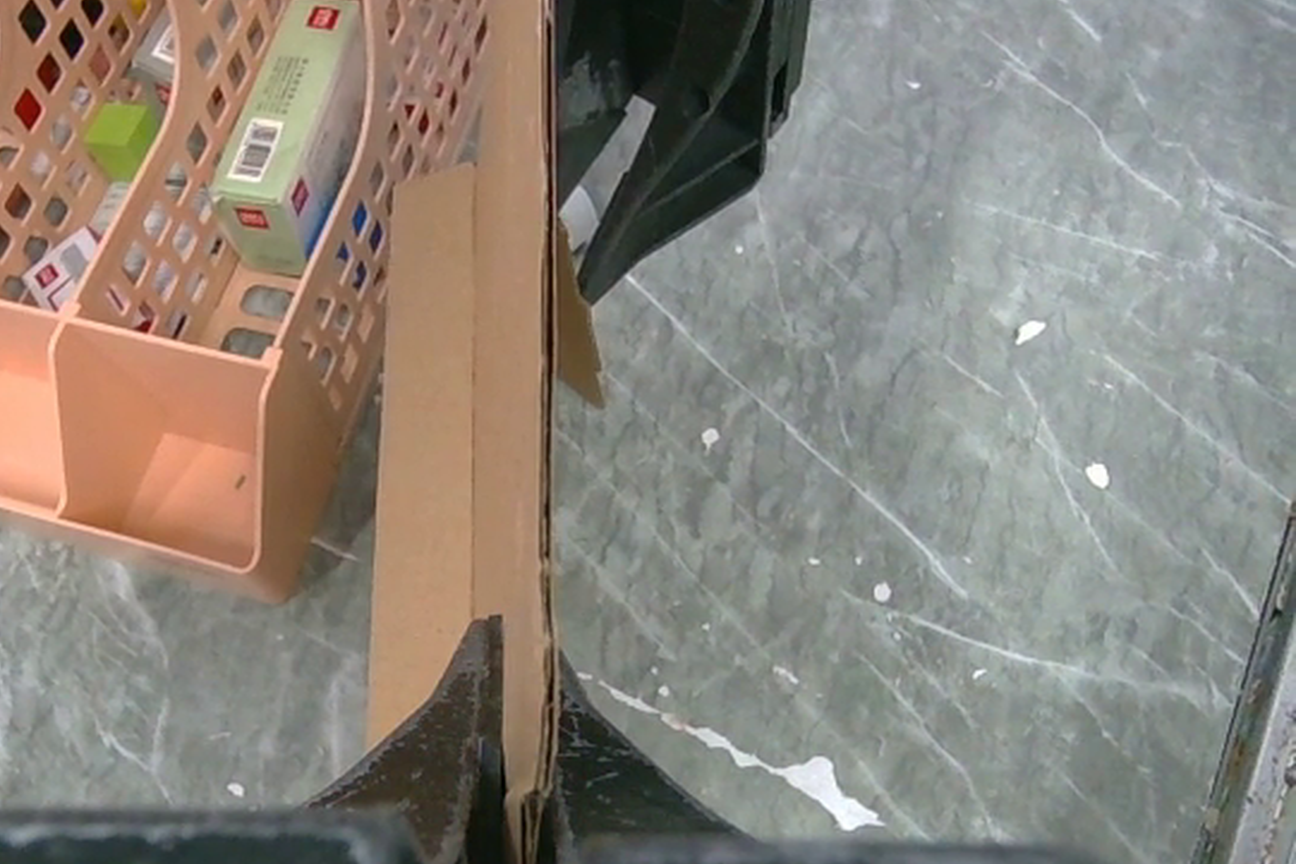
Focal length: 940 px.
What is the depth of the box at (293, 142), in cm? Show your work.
Real size: about 12.3 cm
Edge pixels: (244, 259), (352, 3)
Size in pixels = sqrt((352 - 244)^2 + (259 - 3)^2) = 278 px
Distance = focal length * real size / size in pixels = 940 * 12.3 / 278 = 41.6 cm
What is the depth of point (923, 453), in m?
0.39
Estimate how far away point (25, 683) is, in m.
0.38
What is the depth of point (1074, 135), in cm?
44.6
